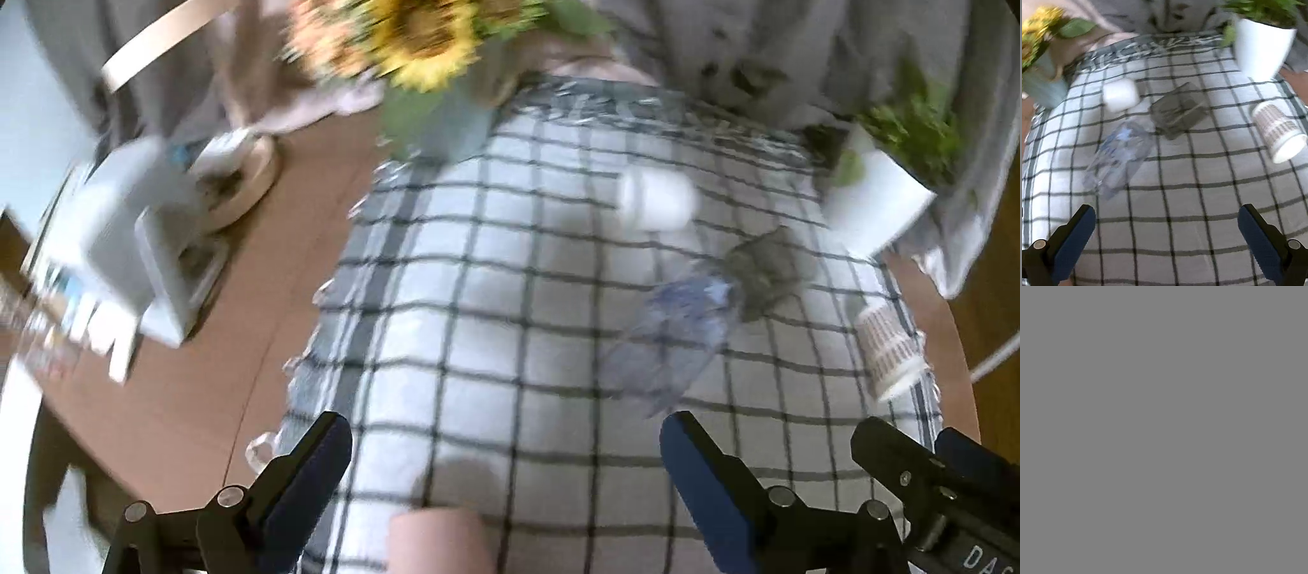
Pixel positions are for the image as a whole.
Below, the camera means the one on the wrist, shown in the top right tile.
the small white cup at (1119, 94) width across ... 7.1 cm
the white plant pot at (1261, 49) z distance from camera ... 28.6 cm
